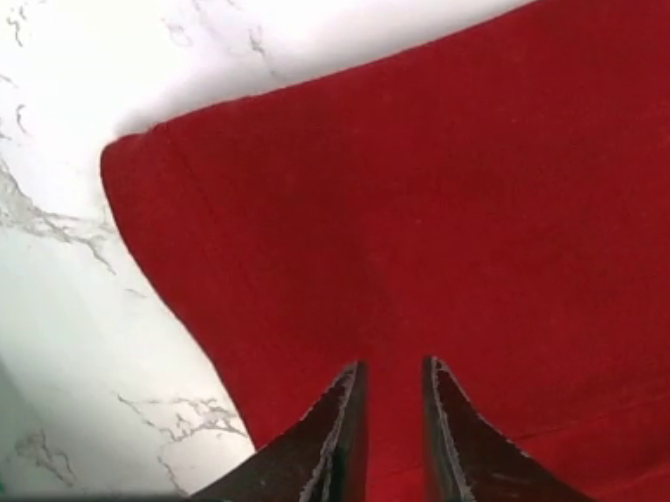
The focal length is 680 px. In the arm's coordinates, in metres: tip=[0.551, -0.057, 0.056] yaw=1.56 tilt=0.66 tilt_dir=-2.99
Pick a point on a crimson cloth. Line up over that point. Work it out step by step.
Crimson cloth: at (644, 198)
Where the gripper would land: (410, 330)
Error right in the picture: about 0.059 m
Error up in the picture: about 0.036 m
Picture right, in the arm's axes = (cos(yaw), sin(yaw)) = (cos(1.56), sin(1.56)) = (0.011, 1.000)
Picture up, in the arm's axes = (-sin(yaw), cos(yaw)) = (-1.000, 0.011)
Move = error right * picture right + error up * picture up = 0.059 * (0.011, 1.000) + 0.036 * (-1.000, 0.011) = (-0.035, 0.059) m
Goal = tip + move = (0.551, -0.057) + (-0.035, 0.059) = (0.516, 0.002) m
Distance to move = sqrt((-0.035)^2 + 0.059^2) = 0.069 m
Already lined up (within 0.02 m)? 0.069 >= 0.02, so no
